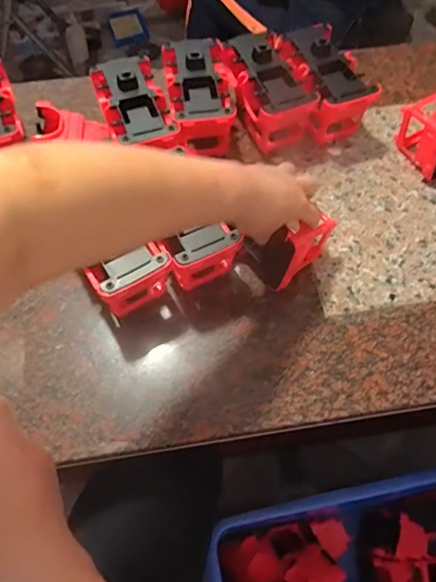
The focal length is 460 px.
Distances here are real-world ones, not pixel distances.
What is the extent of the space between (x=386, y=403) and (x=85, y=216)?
383 millimetres

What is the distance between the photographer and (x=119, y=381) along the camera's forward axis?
1.653 ft

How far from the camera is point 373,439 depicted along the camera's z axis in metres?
1.09

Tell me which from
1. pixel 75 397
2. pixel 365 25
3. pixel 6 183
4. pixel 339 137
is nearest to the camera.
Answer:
pixel 6 183

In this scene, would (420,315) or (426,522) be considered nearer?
(420,315)

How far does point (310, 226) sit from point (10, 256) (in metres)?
0.34

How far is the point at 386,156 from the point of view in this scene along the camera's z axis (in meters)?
0.66

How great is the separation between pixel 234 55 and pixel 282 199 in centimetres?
32.2

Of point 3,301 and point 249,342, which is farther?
point 249,342

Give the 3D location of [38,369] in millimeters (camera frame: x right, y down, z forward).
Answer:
(-197, 86, 507)

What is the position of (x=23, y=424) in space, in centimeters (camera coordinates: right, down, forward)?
(-20.1, 13.8, 47.8)

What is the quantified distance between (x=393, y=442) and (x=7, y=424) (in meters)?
0.98

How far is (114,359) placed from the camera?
515 mm

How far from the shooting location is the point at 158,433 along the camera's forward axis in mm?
474

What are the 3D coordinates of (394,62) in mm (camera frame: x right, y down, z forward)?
(288, -373, 756)

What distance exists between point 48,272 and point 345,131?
544 mm

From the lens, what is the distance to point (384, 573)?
0.90m

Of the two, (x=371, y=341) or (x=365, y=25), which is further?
(x=365, y=25)

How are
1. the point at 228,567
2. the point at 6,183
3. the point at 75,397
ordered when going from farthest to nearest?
the point at 228,567 → the point at 75,397 → the point at 6,183

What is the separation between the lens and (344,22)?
1075 millimetres

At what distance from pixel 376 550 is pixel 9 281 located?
989 millimetres

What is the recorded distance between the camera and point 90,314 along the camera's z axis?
538 millimetres

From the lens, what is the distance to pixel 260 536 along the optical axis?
927 millimetres
